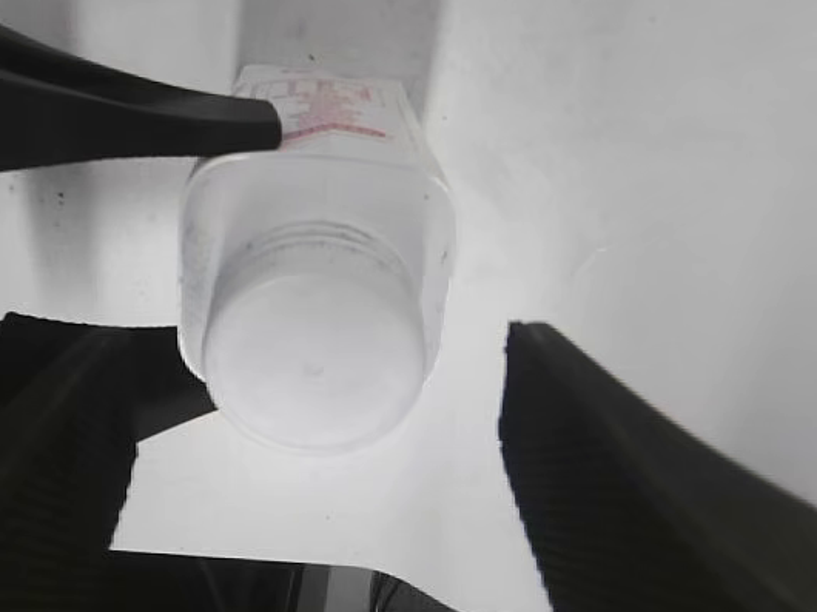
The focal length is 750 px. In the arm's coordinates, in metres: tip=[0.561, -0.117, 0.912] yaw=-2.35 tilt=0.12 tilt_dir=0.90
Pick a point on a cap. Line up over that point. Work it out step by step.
Cap: pixel (310, 350)
Where the gripper would land: (324, 356)
Error right in the picture ≈ -0.002 m
Error up in the picture ≈ 0.001 m
Picture right, in the arm's axes = (cos(yaw), sin(yaw)) = (cos(-2.35), sin(-2.35)) = (-0.703, -0.711)
Picture up, in the arm's axes = (-sin(yaw), cos(yaw)) = (0.711, -0.703)
Move = error right × picture right + error up × picture up = -0.002 × (-0.703, -0.711) + 0.001 × (0.711, -0.703) = (0.002, 0.001) m
Goal = tip + move = (0.561, -0.117) + (0.002, 0.001) = (0.563, -0.116) m
Length of the move = √(0.002² + 0.001²) = 0.002 m
Lined up already (within 0.02 m)? 0.002 < 0.02, so yes
